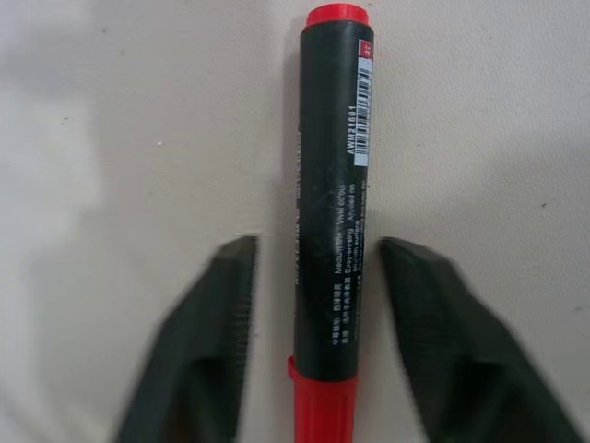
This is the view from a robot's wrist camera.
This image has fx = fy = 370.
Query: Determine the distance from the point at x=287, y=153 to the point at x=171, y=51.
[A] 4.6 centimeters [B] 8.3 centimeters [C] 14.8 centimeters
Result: A
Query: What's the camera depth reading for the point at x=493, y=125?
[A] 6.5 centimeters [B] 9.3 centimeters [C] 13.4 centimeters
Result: B
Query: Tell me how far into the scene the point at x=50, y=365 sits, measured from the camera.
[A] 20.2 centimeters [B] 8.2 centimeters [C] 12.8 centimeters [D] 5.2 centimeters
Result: C
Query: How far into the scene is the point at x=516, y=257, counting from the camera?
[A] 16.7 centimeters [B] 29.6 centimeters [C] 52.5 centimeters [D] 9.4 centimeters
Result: D
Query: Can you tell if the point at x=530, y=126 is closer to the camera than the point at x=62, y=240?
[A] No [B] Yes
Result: B
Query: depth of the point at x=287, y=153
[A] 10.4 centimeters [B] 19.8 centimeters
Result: A
